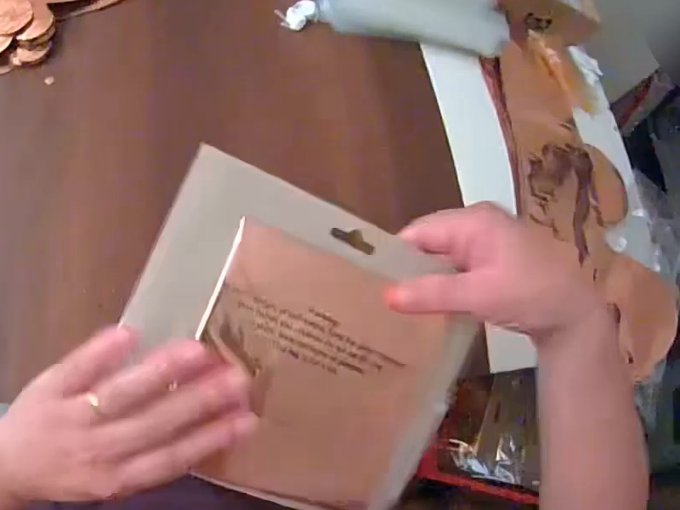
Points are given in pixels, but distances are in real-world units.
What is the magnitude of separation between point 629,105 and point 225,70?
70.9cm

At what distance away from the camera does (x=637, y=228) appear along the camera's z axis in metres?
0.603

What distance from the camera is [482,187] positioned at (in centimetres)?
51.4

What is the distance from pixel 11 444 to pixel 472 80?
21.85 inches

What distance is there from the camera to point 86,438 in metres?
0.215

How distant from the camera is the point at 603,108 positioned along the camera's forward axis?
0.662m

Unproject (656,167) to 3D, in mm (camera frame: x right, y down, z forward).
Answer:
(495, -126, 682)

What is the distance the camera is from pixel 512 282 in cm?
27.0

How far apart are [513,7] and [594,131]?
7.39 inches

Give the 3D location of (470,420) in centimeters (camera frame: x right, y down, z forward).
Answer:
(22.5, 26.1, 80.7)

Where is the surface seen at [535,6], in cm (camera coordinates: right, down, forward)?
(28.0, -31.5, 60.2)

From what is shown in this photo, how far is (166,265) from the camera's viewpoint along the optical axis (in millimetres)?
252

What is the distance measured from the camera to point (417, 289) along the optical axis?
28.6cm

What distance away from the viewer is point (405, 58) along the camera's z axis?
0.534 metres

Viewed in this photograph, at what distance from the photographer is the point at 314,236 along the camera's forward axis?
11.16 inches
